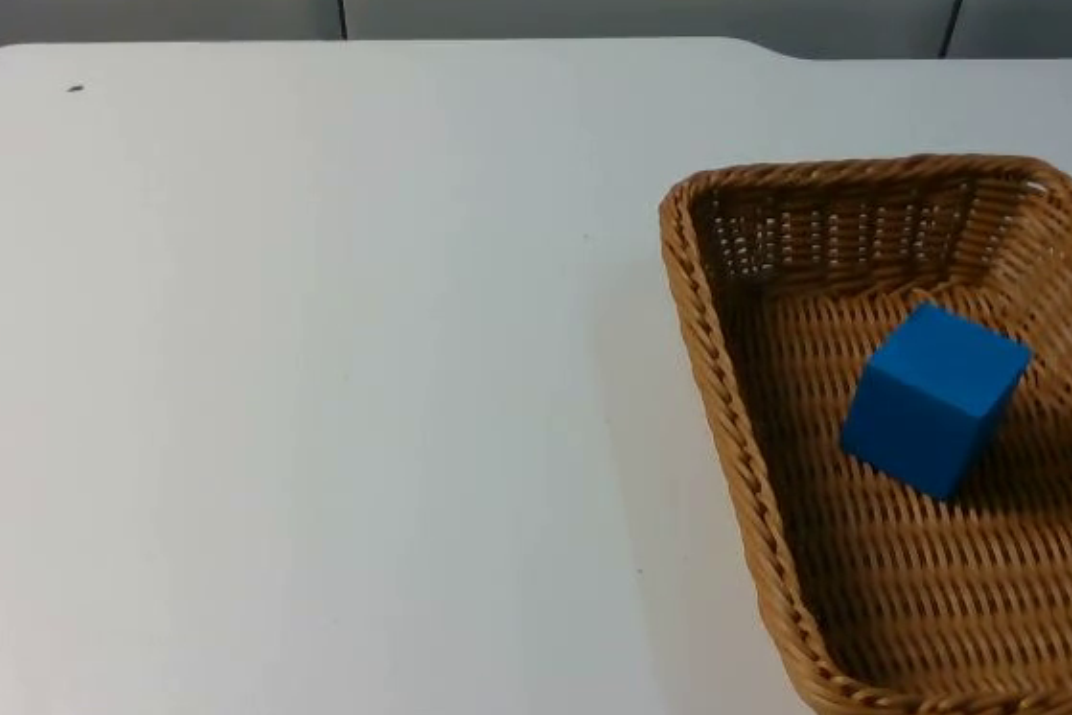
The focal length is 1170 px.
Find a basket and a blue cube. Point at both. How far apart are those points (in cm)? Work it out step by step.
Basket: pixel (942, 629), depth: about 46.0 cm
Blue cube: pixel (938, 384), depth: about 46.8 cm
Offset in the image plane: about 9.6 cm
Depth offset = 46.8 - 46.0 = 0.8 cm
Straight-line distance = sqrt(offset in the image plane^2 + depth offset^2) = sqrt(9.6^2 + 0.8^2) = 9.6 cm
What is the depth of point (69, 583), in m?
0.491
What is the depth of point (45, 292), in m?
0.611
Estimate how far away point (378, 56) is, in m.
0.759
